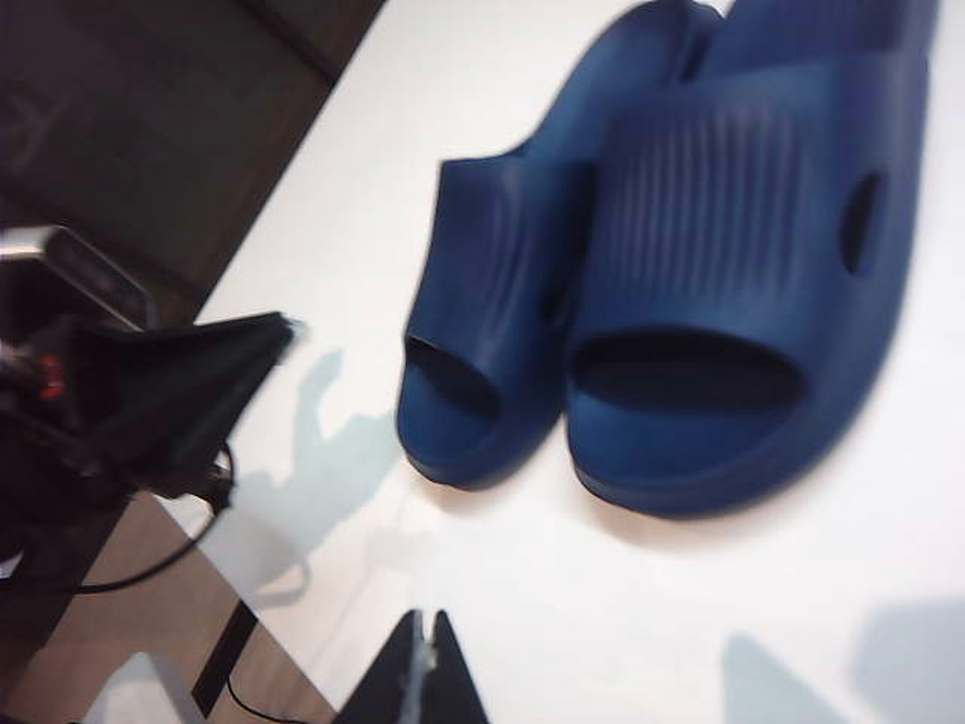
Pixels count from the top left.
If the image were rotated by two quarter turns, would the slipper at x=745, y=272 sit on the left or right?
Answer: left
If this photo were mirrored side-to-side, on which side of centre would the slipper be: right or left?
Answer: left
